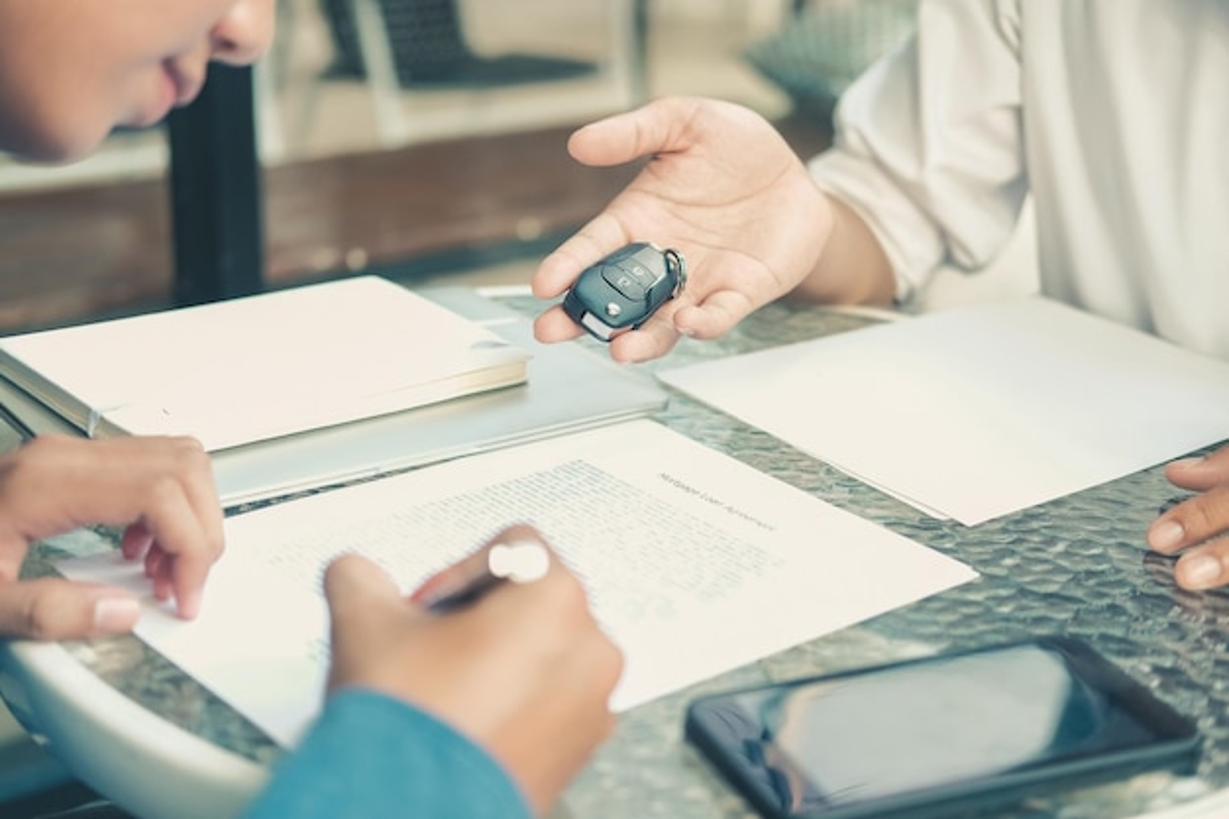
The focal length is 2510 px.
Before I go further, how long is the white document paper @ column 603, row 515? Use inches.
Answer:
About 12.9 in.
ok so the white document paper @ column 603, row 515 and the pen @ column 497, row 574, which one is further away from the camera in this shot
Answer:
I'd go with the white document paper.
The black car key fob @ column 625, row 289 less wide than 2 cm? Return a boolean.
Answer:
False
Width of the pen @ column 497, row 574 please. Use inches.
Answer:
Best guess: 0.5 in.
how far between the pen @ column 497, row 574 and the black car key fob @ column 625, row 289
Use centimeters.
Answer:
~27.8 cm
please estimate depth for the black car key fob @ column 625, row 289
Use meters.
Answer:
1.062 m or so.
